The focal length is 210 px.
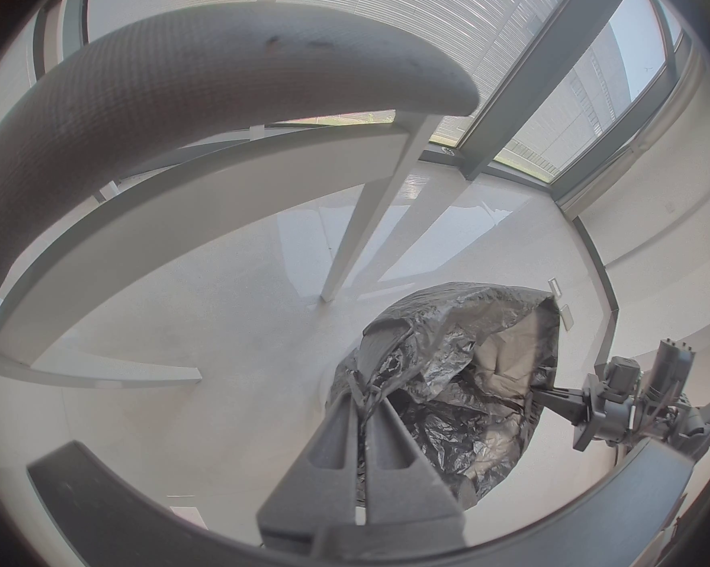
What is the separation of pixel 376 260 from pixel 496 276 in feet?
1.622

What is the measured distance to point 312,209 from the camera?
55.7 centimetres

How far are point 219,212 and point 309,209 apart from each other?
19.70 inches

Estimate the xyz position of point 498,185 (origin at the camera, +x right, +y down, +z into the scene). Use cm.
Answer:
(86.2, -58.6, 101.8)

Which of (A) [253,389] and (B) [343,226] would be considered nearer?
(A) [253,389]

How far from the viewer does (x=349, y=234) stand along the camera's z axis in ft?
0.851

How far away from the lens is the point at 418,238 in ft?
2.077

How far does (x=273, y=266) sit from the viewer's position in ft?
1.522

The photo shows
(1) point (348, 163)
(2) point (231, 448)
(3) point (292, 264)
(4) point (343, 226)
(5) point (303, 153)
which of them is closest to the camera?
(5) point (303, 153)

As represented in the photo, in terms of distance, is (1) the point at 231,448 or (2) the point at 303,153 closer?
(2) the point at 303,153

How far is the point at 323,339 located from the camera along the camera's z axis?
1.434 ft

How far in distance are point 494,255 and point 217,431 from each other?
39.87 inches

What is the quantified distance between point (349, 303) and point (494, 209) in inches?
35.54

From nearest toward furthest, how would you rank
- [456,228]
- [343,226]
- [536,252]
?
[343,226], [456,228], [536,252]

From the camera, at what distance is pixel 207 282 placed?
40.4 centimetres

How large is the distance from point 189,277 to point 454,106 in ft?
1.757

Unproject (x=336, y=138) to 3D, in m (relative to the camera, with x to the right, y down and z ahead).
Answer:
(-0.010, -0.077, 0.097)

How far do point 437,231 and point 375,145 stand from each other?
2.047 feet

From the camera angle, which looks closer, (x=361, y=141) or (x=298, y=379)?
(x=361, y=141)

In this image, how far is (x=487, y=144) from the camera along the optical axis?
72.9 cm

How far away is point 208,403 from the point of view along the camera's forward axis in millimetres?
319

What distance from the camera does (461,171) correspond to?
89.3 centimetres

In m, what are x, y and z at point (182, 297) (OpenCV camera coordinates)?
(-0.378, 0.032, 0.375)
